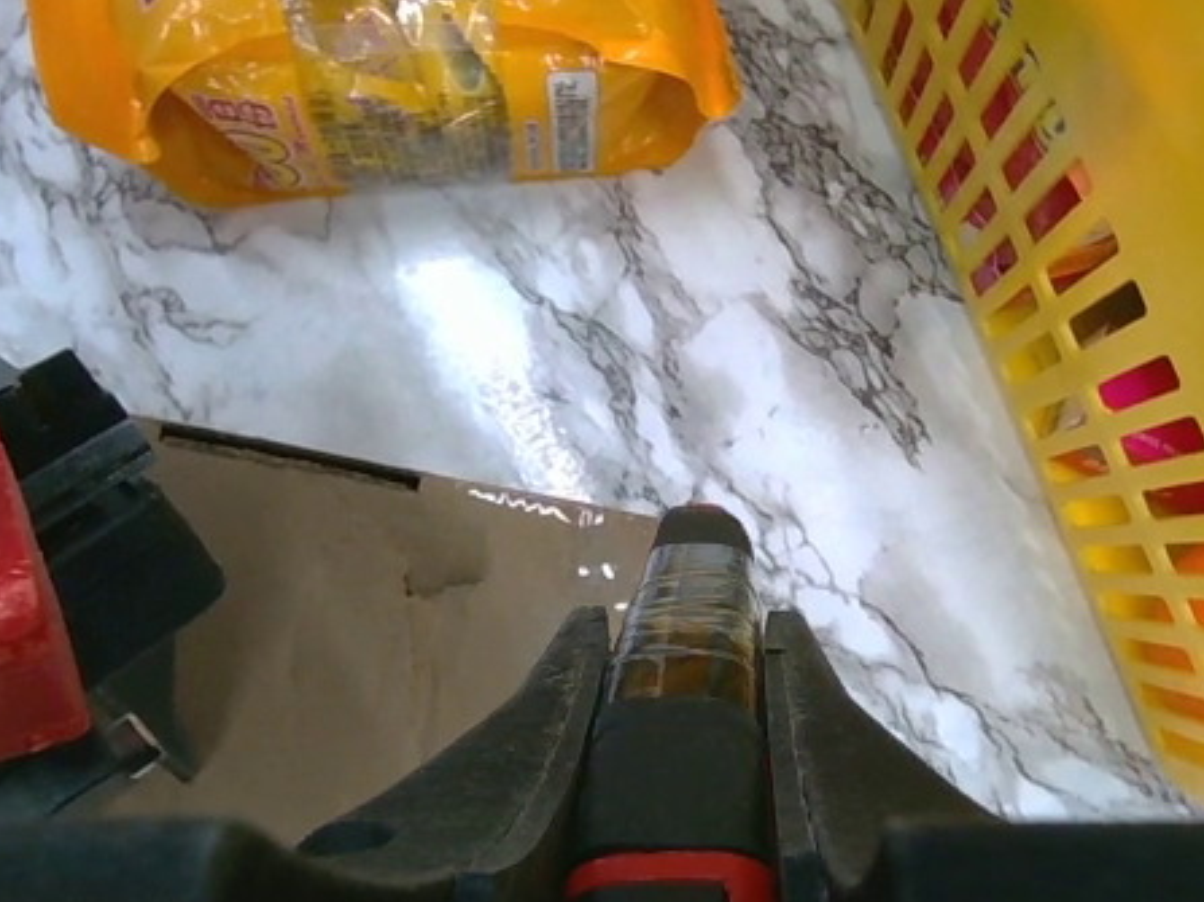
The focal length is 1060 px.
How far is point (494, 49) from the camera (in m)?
0.27
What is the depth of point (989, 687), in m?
0.33
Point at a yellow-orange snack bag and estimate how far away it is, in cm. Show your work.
Position in the image: (381, 6)
Edges: (30, 28), (723, 28)
Size in the image = 723 − 30 = 693 px
Actual size ≈ 17.6 cm
Distance from the camera = focal length × actual size / size in the image = 1060 × 17.6 / 693 = 26.9 cm
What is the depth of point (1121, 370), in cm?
25.6
